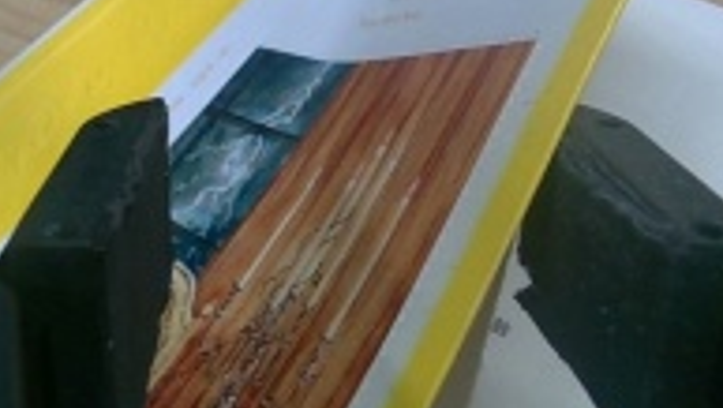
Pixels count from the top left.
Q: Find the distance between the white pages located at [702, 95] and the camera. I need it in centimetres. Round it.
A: 18
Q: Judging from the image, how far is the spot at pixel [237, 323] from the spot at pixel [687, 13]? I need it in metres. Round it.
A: 0.13
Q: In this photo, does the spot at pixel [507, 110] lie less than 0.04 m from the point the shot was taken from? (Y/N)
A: N.
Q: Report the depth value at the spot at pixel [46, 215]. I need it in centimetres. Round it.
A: 7
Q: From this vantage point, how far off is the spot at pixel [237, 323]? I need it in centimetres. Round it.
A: 13
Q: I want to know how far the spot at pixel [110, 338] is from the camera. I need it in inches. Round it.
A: 3
